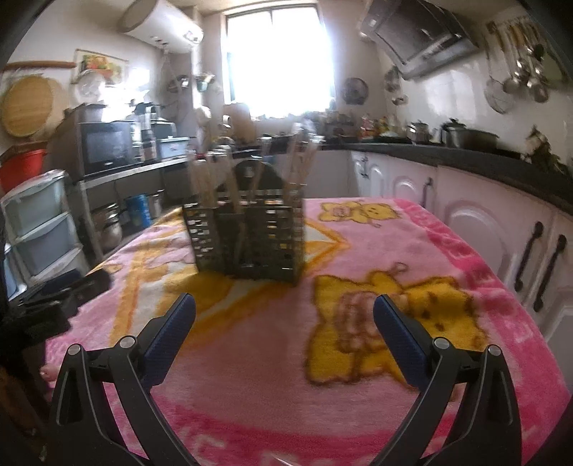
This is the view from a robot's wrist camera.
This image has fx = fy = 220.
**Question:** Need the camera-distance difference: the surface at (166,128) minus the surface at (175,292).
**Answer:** Around 46.7 inches deeper.

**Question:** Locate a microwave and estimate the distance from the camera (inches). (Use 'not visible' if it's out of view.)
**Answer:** (107,147), 29.7 inches

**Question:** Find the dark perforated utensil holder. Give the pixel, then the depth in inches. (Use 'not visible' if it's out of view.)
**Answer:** (250,241), 11.4 inches

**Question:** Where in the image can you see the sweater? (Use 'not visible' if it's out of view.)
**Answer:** not visible

